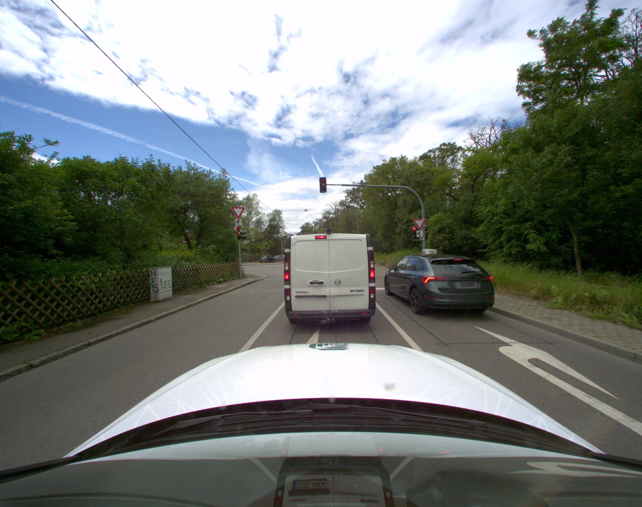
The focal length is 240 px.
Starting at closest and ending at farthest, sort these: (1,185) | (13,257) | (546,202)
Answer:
(1,185)
(13,257)
(546,202)

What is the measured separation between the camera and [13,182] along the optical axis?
4328 millimetres

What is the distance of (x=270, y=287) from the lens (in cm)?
1140

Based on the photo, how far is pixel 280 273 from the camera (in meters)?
19.2

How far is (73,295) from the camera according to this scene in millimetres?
5497

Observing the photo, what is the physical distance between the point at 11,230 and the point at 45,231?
46 cm

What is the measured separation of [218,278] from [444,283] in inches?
438

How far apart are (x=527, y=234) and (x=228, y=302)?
1410 centimetres

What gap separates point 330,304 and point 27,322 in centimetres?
554

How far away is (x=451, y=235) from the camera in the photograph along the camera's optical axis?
60.8 ft

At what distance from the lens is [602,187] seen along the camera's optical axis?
9.12 meters

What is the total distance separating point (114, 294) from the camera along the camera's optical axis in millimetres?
7032

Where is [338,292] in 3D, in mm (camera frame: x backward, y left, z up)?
(-4714, -266, -782)

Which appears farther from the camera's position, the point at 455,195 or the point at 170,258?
the point at 455,195

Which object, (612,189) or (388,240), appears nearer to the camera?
(612,189)

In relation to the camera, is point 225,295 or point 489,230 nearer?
point 225,295

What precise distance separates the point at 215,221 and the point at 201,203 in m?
1.64

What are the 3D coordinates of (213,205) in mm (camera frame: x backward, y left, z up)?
(-15582, 7268, 2992)

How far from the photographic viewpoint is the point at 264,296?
339 inches

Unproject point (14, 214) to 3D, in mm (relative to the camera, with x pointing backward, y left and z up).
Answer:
(-4386, 5676, 682)

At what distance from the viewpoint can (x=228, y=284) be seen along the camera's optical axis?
12.0m

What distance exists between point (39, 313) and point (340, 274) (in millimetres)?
6248

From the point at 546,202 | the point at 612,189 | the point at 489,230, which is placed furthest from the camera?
the point at 489,230
